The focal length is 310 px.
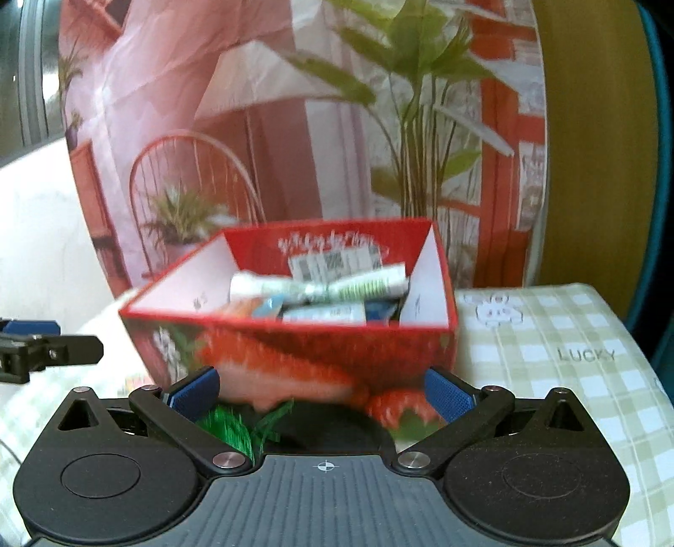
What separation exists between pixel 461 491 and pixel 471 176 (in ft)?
1.648

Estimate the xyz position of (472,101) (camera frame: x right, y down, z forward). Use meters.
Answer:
(0.226, -0.290, 0.369)

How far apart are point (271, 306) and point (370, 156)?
0.305 m

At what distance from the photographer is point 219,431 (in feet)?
0.754

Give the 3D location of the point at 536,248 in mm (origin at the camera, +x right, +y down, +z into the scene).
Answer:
(363, -78, 442)

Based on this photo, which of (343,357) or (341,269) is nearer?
(343,357)

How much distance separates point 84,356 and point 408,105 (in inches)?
19.96

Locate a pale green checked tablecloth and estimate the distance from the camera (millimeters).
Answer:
(548, 336), 322 millimeters

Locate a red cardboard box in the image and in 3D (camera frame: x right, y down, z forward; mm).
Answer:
(294, 326), at (-18, 21, 208)

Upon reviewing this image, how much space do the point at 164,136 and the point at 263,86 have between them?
0.256 m

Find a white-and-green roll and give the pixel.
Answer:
(357,286)

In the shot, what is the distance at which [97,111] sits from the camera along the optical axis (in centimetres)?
57.3

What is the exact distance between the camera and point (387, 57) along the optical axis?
1.222 feet

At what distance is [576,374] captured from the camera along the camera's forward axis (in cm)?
25.9

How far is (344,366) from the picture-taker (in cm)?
21.5

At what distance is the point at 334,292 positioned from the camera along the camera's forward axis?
0.400m

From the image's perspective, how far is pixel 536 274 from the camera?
463 mm

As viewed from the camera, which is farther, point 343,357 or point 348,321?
point 348,321

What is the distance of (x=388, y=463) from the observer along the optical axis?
5.7cm

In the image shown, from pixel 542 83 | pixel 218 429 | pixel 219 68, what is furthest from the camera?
pixel 219 68
